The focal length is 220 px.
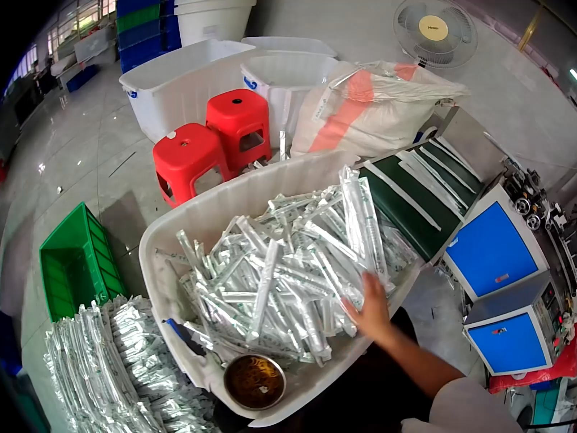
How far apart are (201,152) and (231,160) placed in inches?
11.20

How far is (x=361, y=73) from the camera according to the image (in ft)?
1.645

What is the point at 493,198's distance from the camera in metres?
0.569

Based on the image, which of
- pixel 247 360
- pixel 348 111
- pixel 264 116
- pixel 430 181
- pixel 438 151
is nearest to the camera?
pixel 247 360

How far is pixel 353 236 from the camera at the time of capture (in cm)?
57.3

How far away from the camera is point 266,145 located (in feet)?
3.680

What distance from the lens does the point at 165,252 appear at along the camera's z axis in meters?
0.497

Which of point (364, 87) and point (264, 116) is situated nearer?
point (364, 87)

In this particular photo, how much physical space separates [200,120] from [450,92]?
1.223 meters

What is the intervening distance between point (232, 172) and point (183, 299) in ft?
2.319

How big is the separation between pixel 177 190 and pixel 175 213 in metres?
0.334

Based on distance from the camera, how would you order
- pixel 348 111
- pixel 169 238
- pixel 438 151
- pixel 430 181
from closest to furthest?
pixel 169 238
pixel 430 181
pixel 348 111
pixel 438 151

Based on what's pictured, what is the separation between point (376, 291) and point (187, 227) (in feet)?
1.621

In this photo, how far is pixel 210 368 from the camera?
0.391 metres

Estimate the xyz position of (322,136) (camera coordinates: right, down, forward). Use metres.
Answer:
(0.130, -0.327, 0.856)

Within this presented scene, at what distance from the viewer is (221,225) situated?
2.175 feet

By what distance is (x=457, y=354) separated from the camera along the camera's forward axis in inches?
28.22

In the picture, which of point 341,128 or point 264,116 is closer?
point 341,128

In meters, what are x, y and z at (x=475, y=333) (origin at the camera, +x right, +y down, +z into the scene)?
(0.832, 0.525, 0.625)

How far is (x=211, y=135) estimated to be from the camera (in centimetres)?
81.8

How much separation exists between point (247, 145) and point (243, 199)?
0.786 meters

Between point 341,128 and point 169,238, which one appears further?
point 341,128

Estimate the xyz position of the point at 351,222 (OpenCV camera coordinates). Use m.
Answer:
(0.168, 0.015, 0.576)
